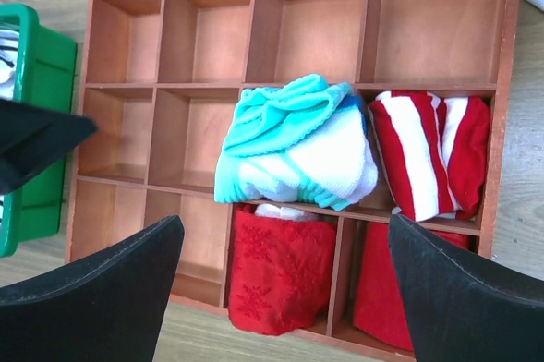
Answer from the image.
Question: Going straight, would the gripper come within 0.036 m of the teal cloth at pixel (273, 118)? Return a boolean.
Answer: true

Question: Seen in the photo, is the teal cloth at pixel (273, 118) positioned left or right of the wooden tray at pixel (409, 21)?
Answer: left

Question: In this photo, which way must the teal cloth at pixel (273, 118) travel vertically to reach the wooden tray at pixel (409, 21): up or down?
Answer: up

